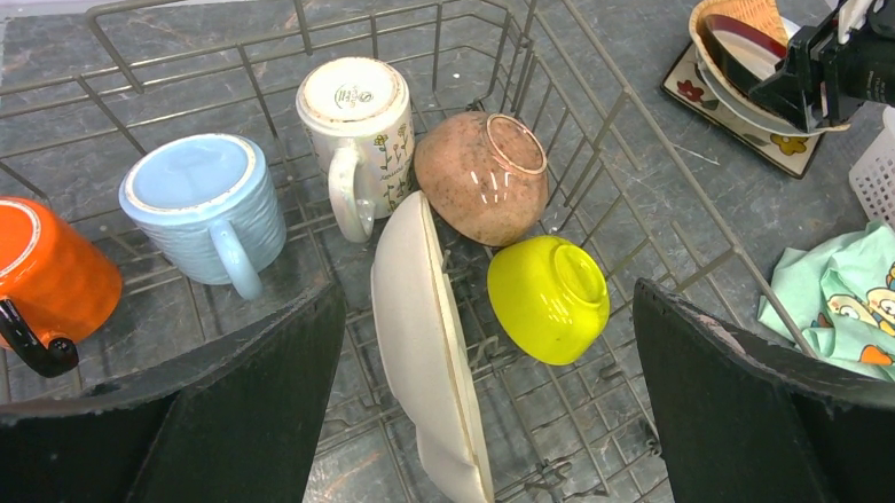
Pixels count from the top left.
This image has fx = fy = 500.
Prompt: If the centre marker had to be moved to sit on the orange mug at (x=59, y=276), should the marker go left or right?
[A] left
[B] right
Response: A

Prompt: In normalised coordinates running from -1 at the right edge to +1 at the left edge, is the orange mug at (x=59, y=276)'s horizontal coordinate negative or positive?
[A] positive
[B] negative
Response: A

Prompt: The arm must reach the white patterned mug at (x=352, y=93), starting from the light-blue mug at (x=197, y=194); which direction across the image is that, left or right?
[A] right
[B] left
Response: A

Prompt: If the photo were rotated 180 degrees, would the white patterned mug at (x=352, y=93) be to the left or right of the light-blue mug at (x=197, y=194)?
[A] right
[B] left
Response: B

